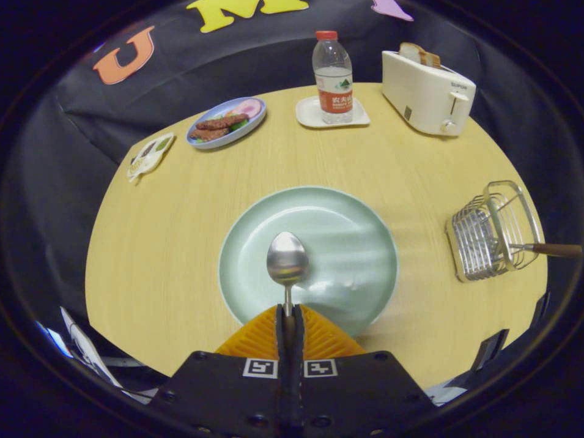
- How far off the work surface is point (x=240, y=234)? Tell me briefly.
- Measured up from the work surface, point (x=240, y=234) is at 1.9 cm.
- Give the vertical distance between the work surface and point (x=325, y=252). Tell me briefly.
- Point (x=325, y=252) is 0.0 cm above the work surface.
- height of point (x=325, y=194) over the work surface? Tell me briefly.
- Relative to the work surface, the height of point (x=325, y=194) is 1.9 cm.
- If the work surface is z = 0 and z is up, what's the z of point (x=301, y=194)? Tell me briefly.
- Point (x=301, y=194) is 1.9 cm above the work surface.
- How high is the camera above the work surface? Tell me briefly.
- The lens's height over the work surface is 22.6 cm.
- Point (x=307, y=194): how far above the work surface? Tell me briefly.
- Relative to the work surface, the height of point (x=307, y=194) is 1.8 cm.
